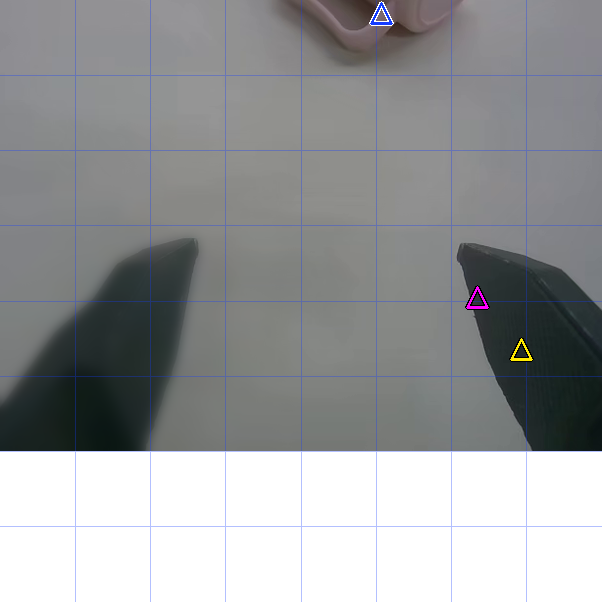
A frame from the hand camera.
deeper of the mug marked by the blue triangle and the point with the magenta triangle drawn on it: The mug marked by the blue triangle
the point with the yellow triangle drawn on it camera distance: 7.0cm
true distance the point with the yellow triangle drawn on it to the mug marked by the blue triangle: 20.0cm
